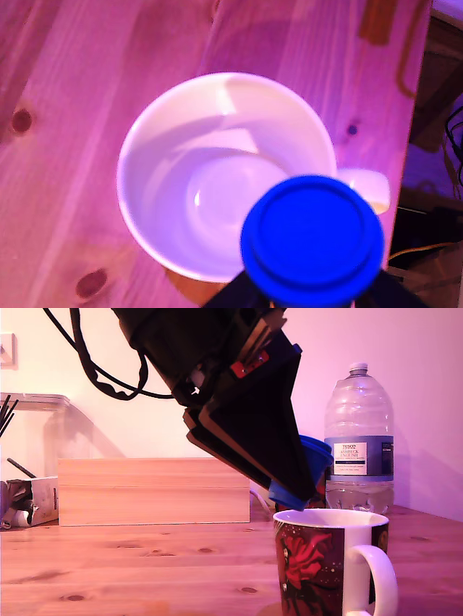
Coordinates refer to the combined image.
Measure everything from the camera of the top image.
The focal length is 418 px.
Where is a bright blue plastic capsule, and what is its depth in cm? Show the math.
Position in the image: (311, 240)
Edges: (261, 197), (359, 294)
Size in pixels = √((359 − 261)² + (294 − 197)²) = 138 px
Physical size ≈ 2.7 cm
Depth = focal length × physical size / size in pixels = 418 × 2.7 / 138 = 8.2 cm
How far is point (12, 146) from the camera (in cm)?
24.0
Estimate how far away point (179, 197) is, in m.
0.224
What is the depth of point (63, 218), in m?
0.232
